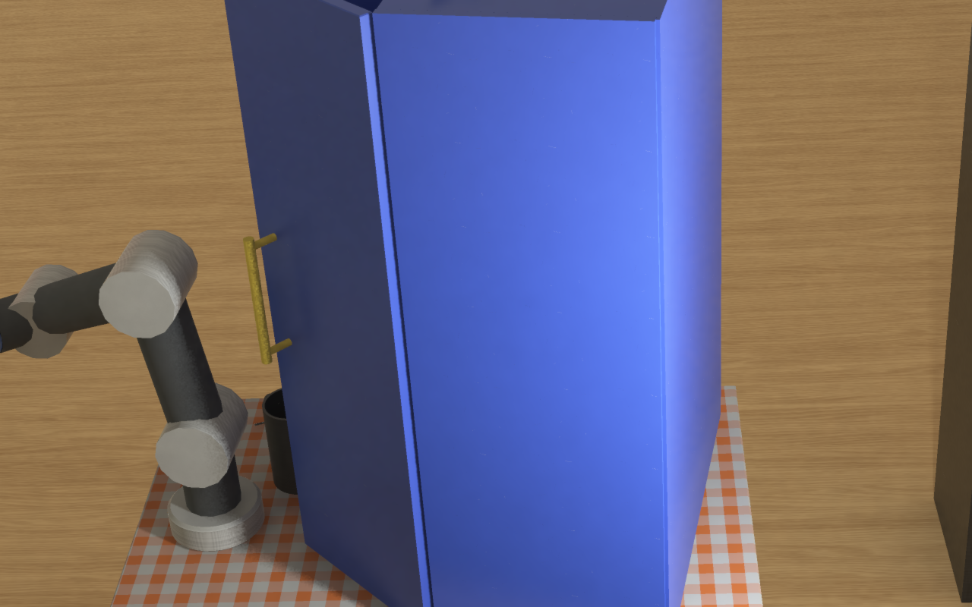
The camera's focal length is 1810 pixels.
Can you tell me which is farther away, the spot at (635, 20) or the spot at (720, 338)?
=> The spot at (720, 338).
How far does the spot at (792, 339) lie from the point of view of this shot in meters? A rough figure will do.
=> About 4.1 m.
The spot at (645, 143) or the spot at (929, 459), farther from camera?
=> The spot at (929, 459).
